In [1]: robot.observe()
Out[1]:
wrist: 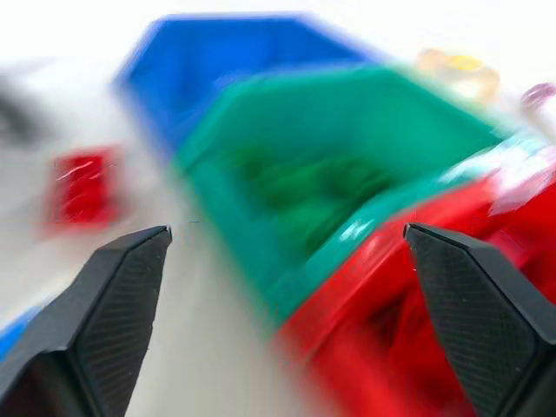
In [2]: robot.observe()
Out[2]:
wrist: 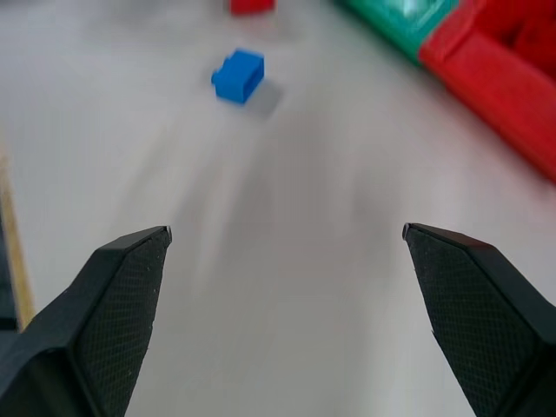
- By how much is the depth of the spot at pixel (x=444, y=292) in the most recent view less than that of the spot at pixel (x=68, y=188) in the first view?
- 11.5 cm
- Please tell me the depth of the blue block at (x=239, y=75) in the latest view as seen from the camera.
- ~19.8 cm
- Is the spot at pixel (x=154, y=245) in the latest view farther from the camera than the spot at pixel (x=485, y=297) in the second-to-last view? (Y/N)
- Y
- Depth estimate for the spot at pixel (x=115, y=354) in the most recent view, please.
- ~6.6 cm
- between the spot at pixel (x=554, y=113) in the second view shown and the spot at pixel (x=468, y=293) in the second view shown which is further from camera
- the spot at pixel (x=554, y=113) in the second view shown
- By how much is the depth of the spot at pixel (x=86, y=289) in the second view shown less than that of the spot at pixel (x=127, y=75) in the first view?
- 20.4 cm
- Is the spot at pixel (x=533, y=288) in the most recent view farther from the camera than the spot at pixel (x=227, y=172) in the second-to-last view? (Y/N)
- N
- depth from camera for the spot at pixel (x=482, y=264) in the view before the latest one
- ~6.9 cm
